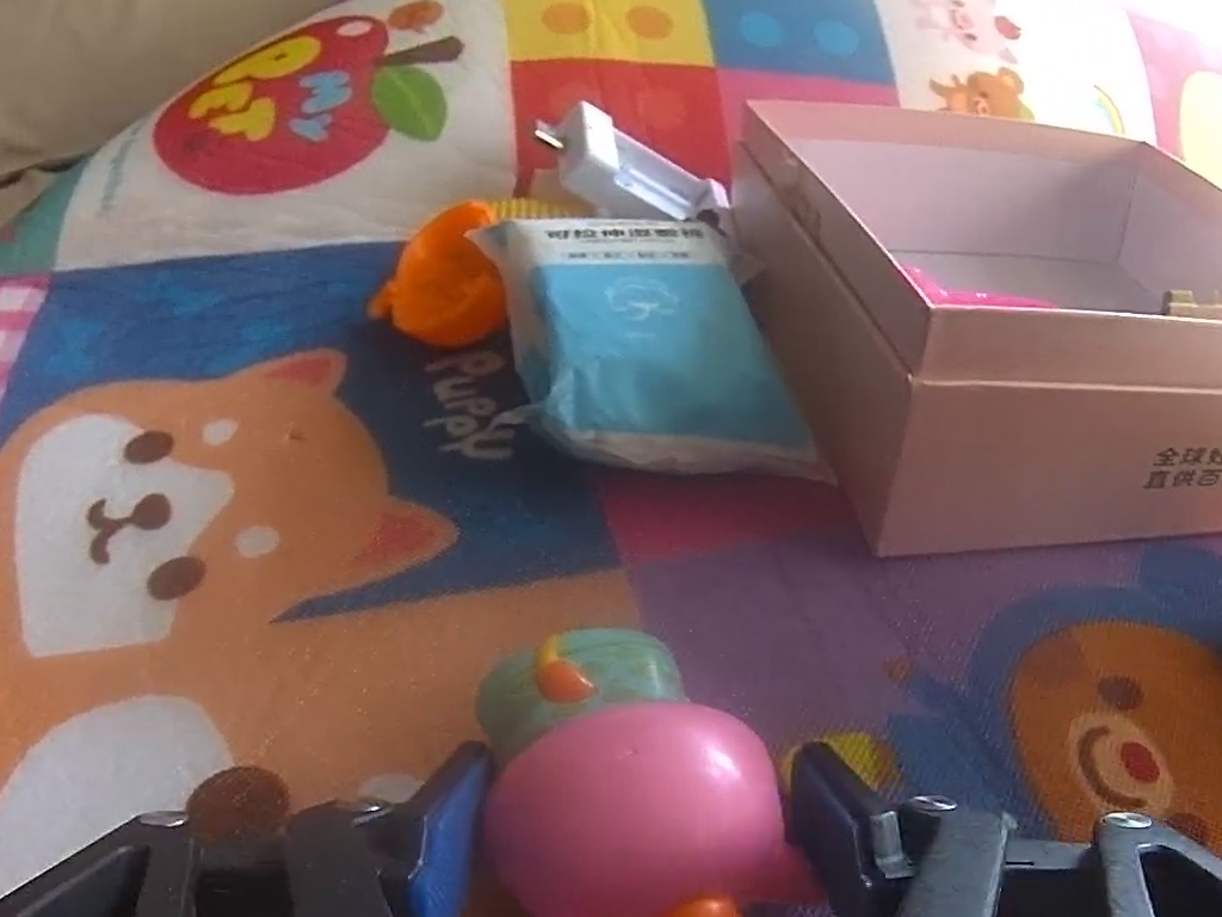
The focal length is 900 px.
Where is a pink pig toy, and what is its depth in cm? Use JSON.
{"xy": [634, 824], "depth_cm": 11.8}
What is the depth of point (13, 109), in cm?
80.7
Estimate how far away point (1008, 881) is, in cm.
9.1
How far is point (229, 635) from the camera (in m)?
0.204
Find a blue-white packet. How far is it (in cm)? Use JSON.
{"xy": [647, 365], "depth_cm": 22.6}
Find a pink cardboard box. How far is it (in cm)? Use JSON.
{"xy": [1098, 414], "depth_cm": 20.1}
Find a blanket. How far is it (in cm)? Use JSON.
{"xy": [156, 528], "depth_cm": 23.4}
